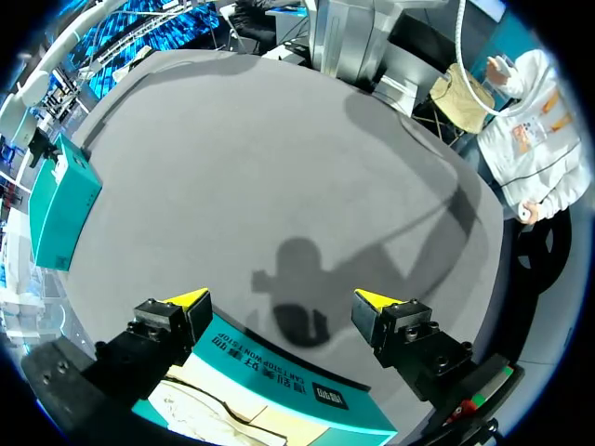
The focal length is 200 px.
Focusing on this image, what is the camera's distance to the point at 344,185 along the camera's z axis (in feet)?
1.137

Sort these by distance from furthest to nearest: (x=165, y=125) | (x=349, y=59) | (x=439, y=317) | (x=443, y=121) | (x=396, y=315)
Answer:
(x=443, y=121) → (x=349, y=59) → (x=165, y=125) → (x=439, y=317) → (x=396, y=315)

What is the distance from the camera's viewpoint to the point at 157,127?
38.3 centimetres

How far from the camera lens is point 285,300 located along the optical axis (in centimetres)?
29.5

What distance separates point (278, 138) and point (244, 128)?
3.19 inches

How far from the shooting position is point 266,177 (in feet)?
1.139

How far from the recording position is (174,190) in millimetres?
338

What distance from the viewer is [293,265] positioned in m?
0.309

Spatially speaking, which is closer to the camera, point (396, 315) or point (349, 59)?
point (396, 315)

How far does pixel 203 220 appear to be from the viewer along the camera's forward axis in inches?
12.77

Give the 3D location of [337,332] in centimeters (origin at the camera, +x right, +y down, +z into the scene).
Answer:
(7.5, 18.0, 28.2)

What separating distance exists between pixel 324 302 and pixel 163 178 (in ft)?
1.295

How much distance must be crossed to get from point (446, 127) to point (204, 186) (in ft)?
6.462

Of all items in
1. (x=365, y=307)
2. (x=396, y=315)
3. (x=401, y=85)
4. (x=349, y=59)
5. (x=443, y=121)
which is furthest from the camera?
(x=443, y=121)

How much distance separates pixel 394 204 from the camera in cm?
34.0

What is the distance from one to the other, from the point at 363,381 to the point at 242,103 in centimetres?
64.2

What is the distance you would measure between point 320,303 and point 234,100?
0.476 metres

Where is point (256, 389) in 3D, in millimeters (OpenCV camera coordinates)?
(-36, 171, 144)

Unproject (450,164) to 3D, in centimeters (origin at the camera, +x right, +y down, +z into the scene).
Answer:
(41.4, -15.0, 37.2)

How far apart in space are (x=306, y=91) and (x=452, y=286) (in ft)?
1.858

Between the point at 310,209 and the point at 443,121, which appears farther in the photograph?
the point at 443,121

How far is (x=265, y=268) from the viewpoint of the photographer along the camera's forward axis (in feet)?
1.008
